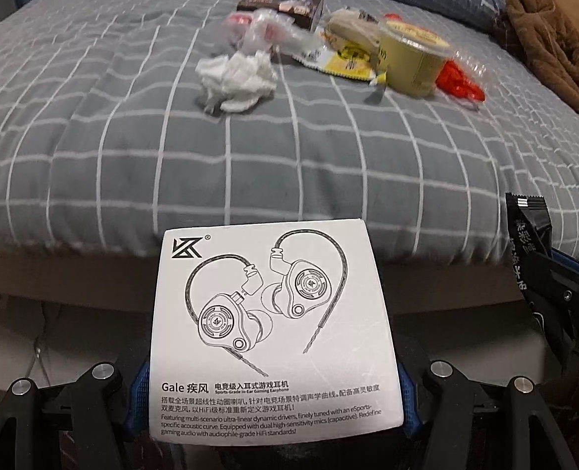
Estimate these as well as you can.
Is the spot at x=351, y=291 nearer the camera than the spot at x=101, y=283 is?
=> yep
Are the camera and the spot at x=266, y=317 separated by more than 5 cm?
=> yep
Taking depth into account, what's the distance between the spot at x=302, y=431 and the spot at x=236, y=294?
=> 4.3 cm
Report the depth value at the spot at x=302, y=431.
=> 6.6 cm
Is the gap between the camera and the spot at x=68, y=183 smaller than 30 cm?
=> yep
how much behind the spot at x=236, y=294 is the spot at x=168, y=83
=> 13.4 cm
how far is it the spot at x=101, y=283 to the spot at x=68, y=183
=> 16.1 cm
